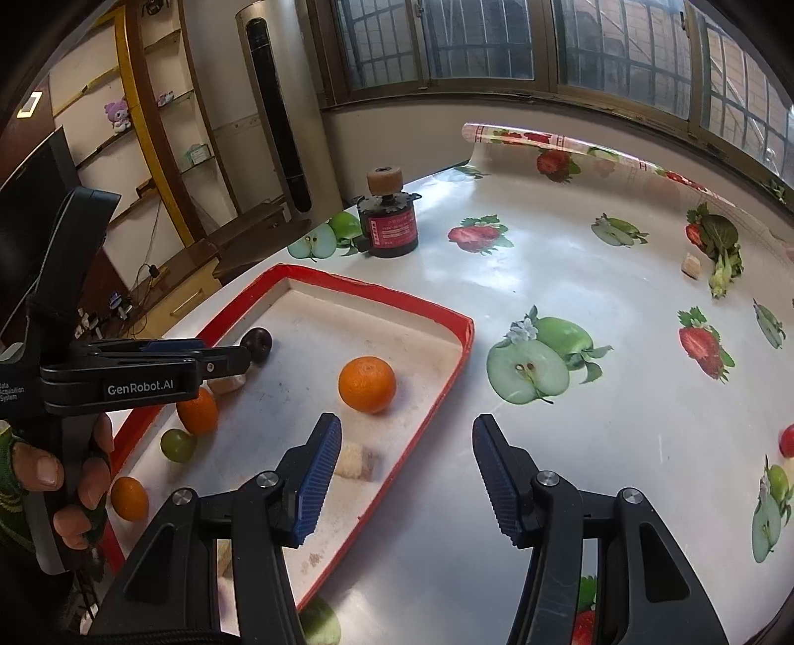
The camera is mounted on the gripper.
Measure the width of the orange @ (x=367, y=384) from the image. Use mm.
34
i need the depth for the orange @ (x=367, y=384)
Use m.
0.171
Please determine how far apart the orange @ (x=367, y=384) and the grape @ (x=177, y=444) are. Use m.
0.149
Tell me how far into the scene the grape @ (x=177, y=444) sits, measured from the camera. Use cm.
16.4
